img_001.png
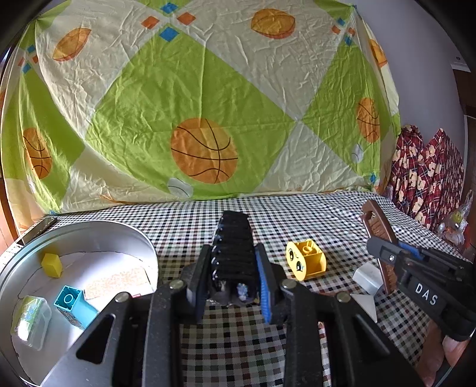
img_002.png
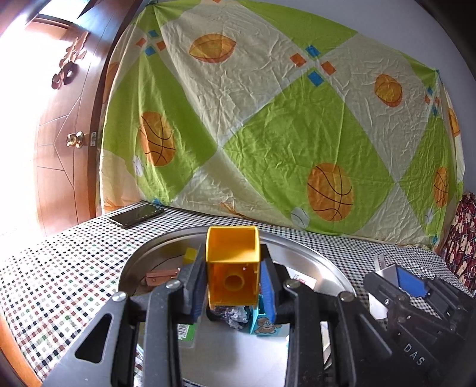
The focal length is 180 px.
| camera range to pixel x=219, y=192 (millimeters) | 511 |
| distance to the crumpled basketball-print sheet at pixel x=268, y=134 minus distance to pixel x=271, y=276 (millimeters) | 350 |
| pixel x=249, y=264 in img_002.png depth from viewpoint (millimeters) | 105 |
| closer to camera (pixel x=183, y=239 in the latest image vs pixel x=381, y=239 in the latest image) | pixel x=183, y=239 in the latest image |
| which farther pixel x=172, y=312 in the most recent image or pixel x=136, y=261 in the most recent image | pixel x=136, y=261 in the most recent image |
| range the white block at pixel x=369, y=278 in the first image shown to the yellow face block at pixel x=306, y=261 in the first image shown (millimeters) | 98 |
